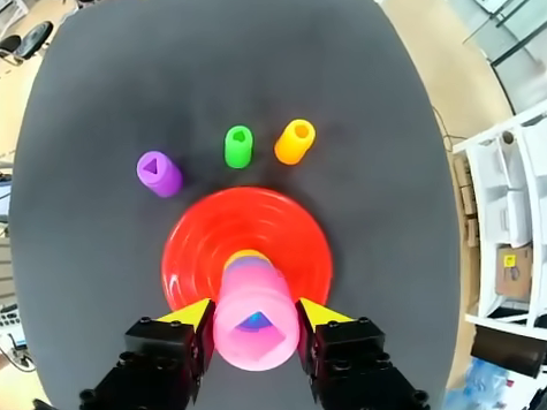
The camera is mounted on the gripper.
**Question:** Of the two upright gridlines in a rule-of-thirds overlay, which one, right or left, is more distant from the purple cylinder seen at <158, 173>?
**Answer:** Right

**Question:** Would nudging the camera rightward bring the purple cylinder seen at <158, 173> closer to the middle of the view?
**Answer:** No

